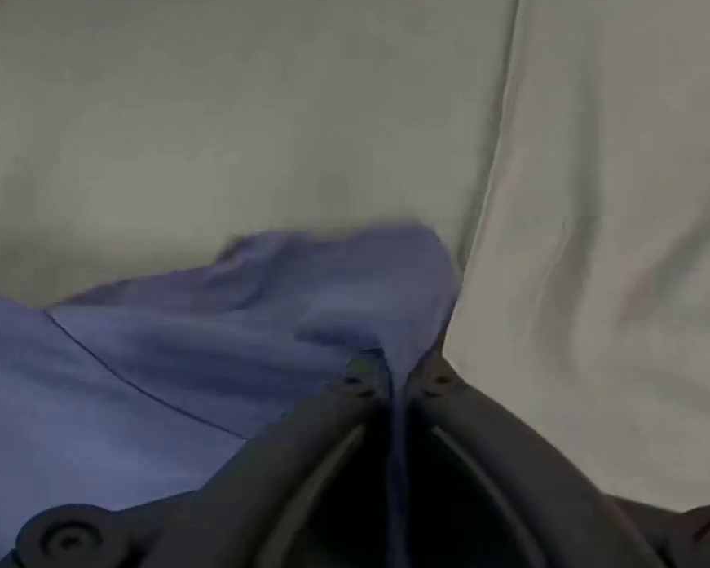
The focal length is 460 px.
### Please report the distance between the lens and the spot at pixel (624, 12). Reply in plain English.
Roughly 31 centimetres from the viewpoint.

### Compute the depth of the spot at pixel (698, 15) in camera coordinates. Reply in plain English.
29 centimetres or so.

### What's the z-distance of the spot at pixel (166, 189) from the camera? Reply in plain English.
It's 33 centimetres away.

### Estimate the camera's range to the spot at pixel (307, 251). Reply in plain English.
Around 27 centimetres.

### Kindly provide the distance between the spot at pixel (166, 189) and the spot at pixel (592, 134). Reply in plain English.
Somewhere around 31 centimetres.

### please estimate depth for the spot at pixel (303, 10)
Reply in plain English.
Roughly 39 centimetres.

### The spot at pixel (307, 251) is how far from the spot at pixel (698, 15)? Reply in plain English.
It's about 41 centimetres.

